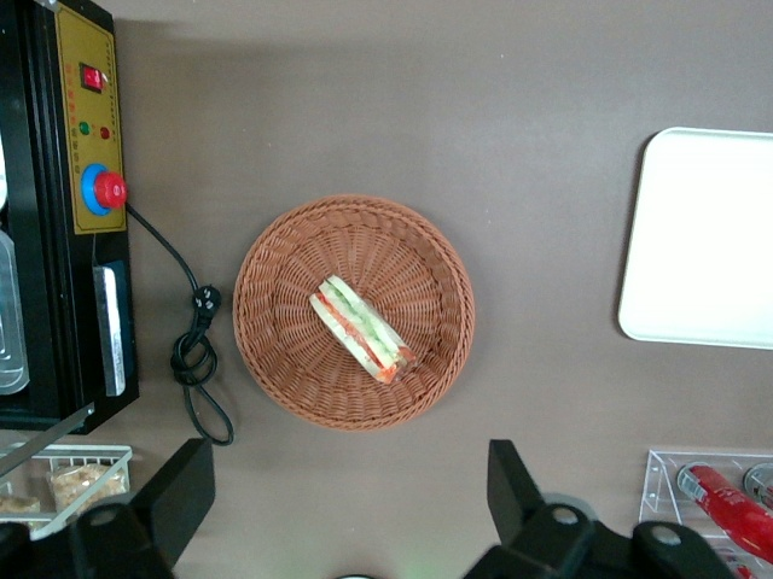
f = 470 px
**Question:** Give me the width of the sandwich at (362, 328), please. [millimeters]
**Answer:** 54 millimeters

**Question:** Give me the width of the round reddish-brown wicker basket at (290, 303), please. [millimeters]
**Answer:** 292 millimeters

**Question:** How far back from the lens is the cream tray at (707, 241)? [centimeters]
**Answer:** 58.7 centimeters

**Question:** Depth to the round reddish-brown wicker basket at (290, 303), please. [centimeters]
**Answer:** 60.9 centimeters

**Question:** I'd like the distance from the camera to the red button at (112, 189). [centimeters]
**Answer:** 52.7 centimeters

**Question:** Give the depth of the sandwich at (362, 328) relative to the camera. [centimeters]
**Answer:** 52.8 centimeters

